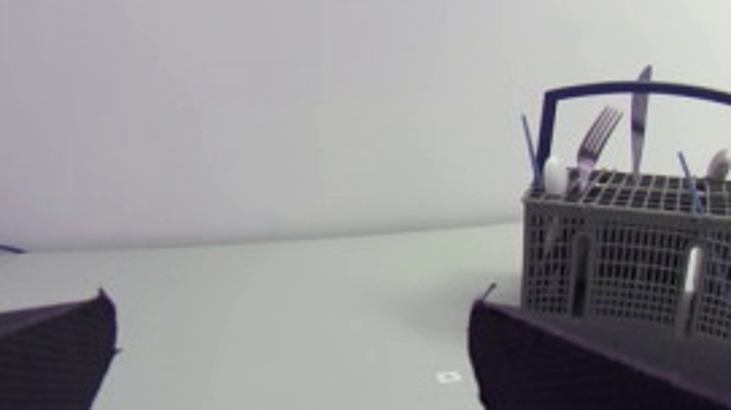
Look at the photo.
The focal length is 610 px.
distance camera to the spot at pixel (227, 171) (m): 0.78
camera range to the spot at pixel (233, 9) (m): 0.73
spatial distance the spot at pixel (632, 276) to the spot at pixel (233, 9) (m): 0.56
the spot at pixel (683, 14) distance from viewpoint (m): 0.85
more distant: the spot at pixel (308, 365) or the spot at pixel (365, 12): spot at pixel (365, 12)
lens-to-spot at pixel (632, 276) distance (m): 0.49
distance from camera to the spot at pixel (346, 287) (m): 0.65
